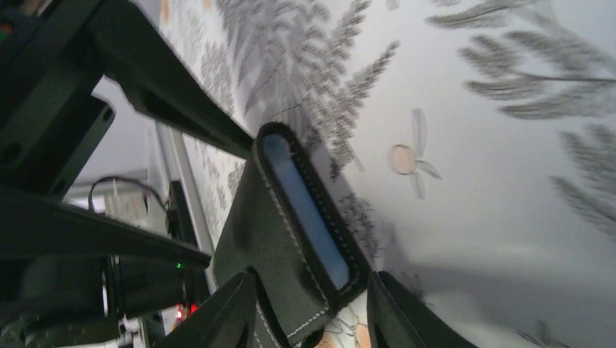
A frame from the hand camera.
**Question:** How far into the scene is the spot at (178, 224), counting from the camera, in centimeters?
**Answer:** Its depth is about 34.5 centimeters.

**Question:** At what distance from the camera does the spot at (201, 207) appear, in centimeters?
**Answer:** Close to 29.6 centimeters.

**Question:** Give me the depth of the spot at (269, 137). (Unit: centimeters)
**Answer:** Roughly 12.3 centimeters.

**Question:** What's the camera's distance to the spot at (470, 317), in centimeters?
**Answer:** Looks like 7.2 centimeters.

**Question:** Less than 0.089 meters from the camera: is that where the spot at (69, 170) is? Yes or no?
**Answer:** no

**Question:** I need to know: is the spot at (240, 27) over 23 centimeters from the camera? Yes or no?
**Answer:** no

